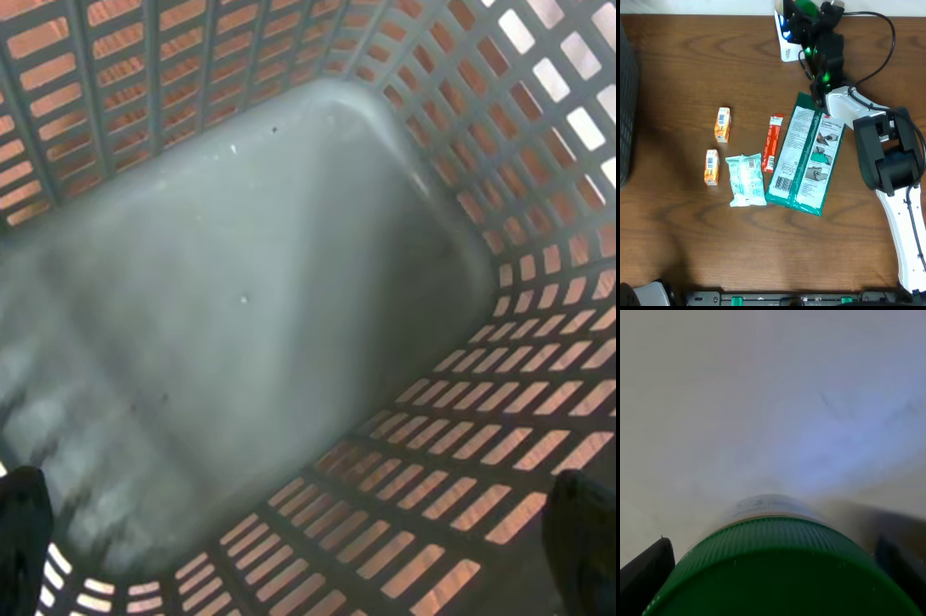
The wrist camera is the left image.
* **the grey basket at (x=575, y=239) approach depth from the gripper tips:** 249 mm
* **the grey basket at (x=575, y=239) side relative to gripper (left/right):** right
